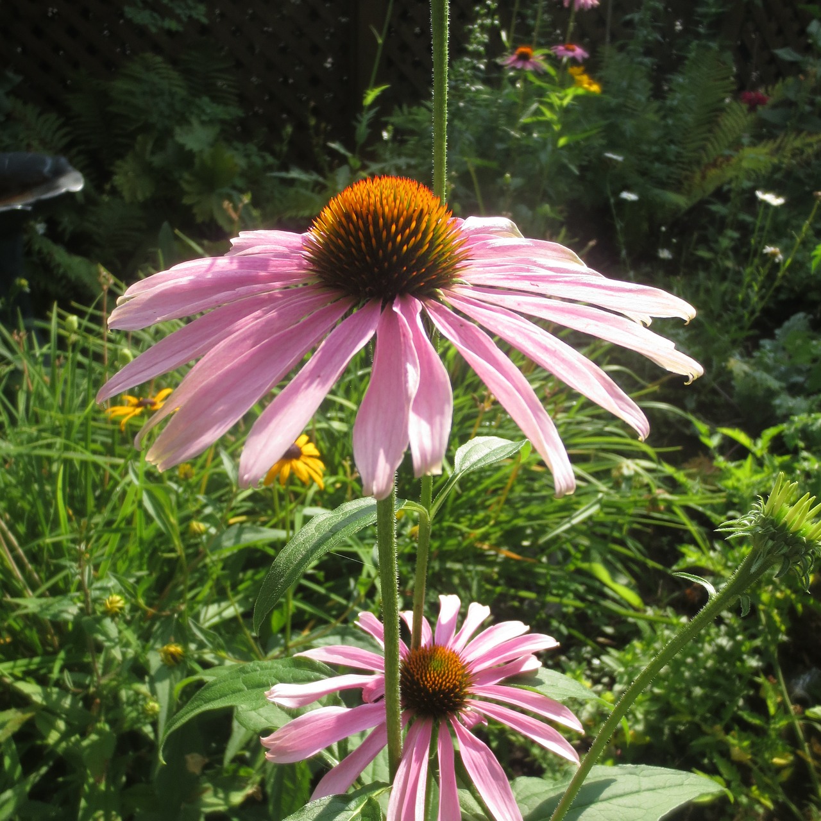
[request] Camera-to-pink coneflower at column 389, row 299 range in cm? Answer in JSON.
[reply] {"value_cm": 20.8}
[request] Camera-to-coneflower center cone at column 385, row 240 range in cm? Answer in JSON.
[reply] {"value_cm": 21.1}
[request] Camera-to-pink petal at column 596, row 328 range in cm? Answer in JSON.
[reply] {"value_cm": 19.2}
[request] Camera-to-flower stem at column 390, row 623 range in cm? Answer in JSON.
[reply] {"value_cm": 19.3}
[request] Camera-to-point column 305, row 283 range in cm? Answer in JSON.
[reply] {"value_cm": 21.6}
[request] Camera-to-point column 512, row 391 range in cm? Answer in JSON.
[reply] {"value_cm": 17.8}
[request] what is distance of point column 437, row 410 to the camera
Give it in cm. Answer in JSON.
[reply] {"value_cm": 17.1}
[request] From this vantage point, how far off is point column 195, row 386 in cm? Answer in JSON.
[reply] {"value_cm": 18.4}
